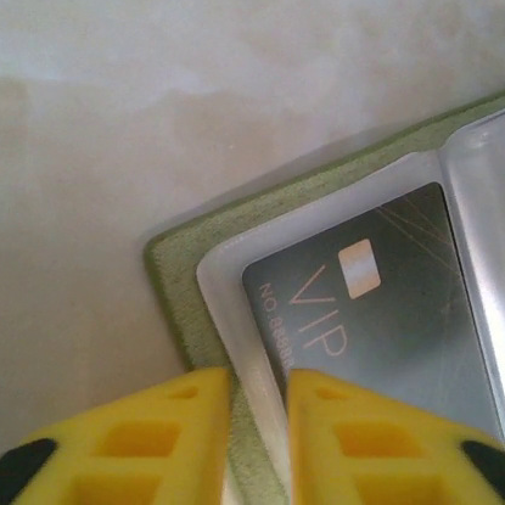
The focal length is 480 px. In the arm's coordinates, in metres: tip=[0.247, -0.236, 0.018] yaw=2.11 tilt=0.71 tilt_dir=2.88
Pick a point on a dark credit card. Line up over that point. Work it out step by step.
Dark credit card: pixel (383, 286)
Where the gripper would land: (250, 387)
Gap right in the image ≈ 0.032 m
Gap up in the image ≈ 0.020 m
Image right, in the arm's axes = (cos(yaw), sin(yaw)) = (cos(2.11), sin(2.11)) = (-0.513, 0.858)
Image up, in the arm's axes = (-sin(yaw), cos(yaw)) = (-0.858, -0.513)
Move = gap right × image right + gap up × image up = 0.032 × (-0.513, 0.858) + 0.020 × (-0.858, -0.513) = (-0.034, 0.017) m
New position = tip + move = (0.247, -0.236) + (-0.034, 0.017) = (0.213, -0.219) m
Distance to move = √((-0.034)² + 0.017²) = 0.038 m
Already lined up (within 0.02 m)? 0.038 ≥ 0.02, so no
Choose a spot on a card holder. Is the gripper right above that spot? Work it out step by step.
Card holder: pixel (168, 281)
Where the gripper would land: (250, 387)
Gap right in the image ≈ -0.016 m
Gap up in the image ≈ 0.022 m
Image right, in the arm's axes = (cos(yaw), sin(yaw)) = (cos(2.11), sin(2.11)) = (-0.513, 0.858)
Image up, in the arm's axes = (-sin(yaw), cos(yaw)) = (-0.858, -0.513)
Move = gap right × image right + gap up × image up = -0.016 × (-0.513, 0.858) + 0.022 × (-0.858, -0.513) = (-0.011, -0.025) m
New position = tip + move = (0.247, -0.236) + (-0.011, -0.025) = (0.236, -0.261) m
Distance to move = √((-0.011)² + (-0.025)²) = 0.027 m
Lined up (within 0.02 m)? 0.027 ≥ 0.02, so no
